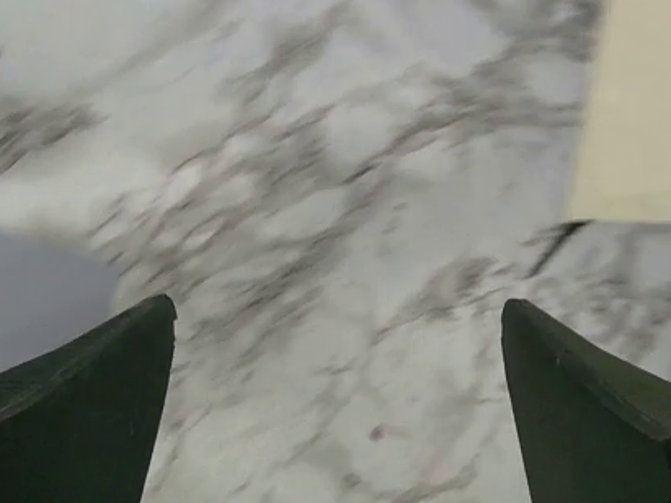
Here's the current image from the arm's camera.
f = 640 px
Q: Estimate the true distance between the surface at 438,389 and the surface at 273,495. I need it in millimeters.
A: Around 143 mm.
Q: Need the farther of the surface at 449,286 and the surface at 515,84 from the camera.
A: The surface at 515,84 is the farther one.
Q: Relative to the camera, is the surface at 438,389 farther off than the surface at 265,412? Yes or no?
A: Yes.
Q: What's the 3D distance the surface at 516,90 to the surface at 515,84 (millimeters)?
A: It comes to 6 mm.
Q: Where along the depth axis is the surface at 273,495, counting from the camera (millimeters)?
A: I'd estimate 383 mm.
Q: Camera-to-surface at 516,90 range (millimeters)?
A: Looks like 552 mm.
